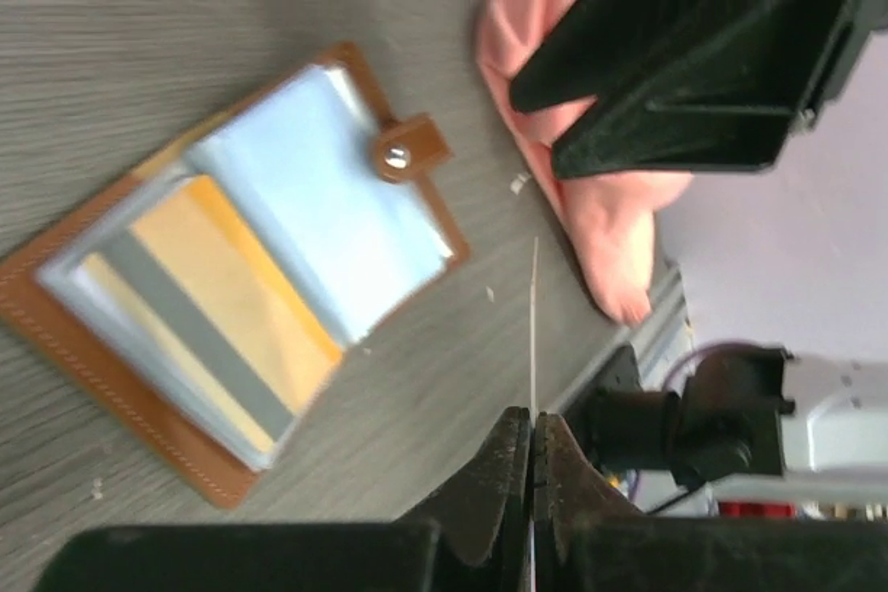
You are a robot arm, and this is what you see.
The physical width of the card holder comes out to 9.7 cm.
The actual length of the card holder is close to 15.3 cm.
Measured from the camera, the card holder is 20.3 cm away.
